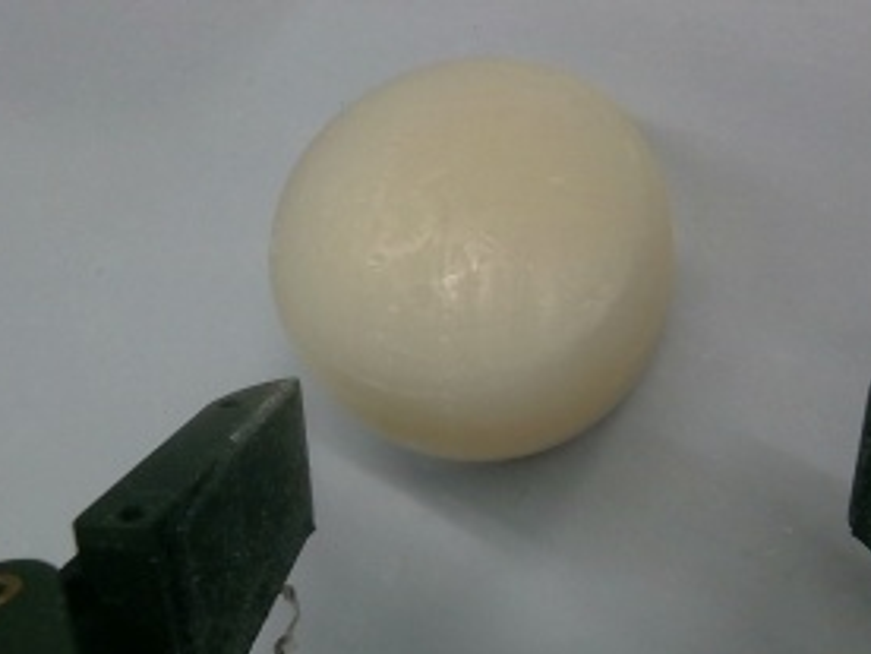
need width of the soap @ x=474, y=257 roughly 0.064 metres
